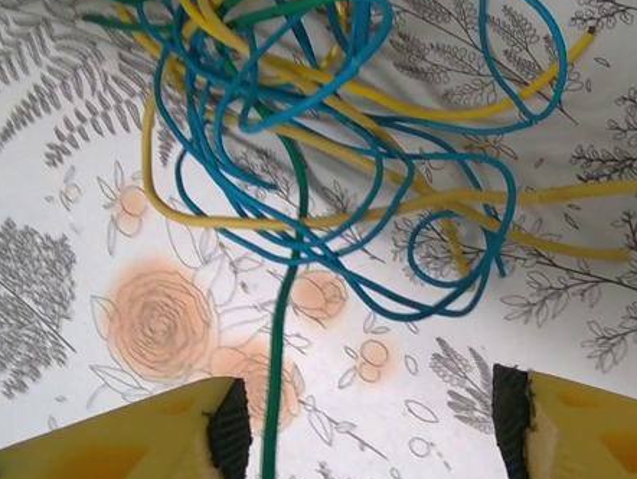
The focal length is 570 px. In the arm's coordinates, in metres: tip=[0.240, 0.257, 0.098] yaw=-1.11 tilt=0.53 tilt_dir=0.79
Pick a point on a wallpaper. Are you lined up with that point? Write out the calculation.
Wallpaper: at (61, 305)
Spot straight below the gripper: (421, 314)
Offset right in the image ~ -0.128 m
Offset up in the image ~ 0.002 m
Image right, in the arm's axes = (cos(yaw), sin(yaw)) = (cos(-1.11), sin(-1.11)) = (0.445, -0.896)
Image up, in the arm's axes = (-sin(yaw), cos(yaw)) = (0.896, 0.445)
Move = offset right * image right + offset up * image up = -0.128 * (0.445, -0.896) + 0.002 * (0.896, 0.445) = (-0.055, 0.116) m
New position = tip + move = (0.240, 0.257) + (-0.055, 0.116) = (0.185, 0.373) m
Length of the move = sqrt((-0.055)**2 + 0.116**2) = 0.128 m
Lined up (within 0.02 m)? 0.128 >= 0.02, so no
